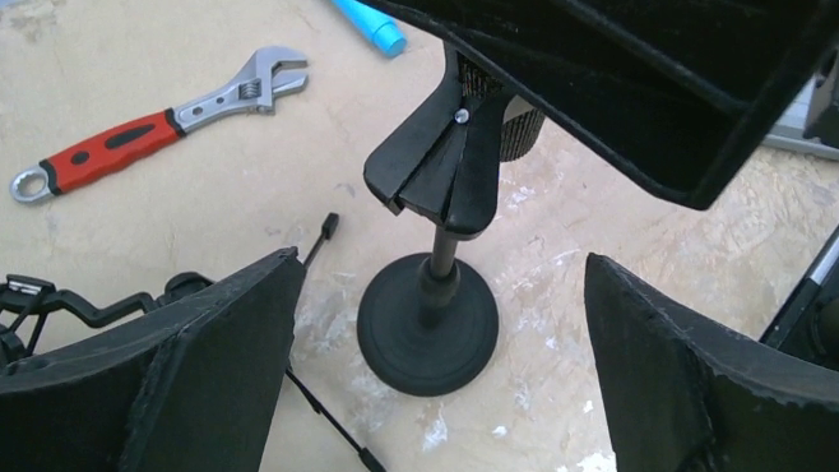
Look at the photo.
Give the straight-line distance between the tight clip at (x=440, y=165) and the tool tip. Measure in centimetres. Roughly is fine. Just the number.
3
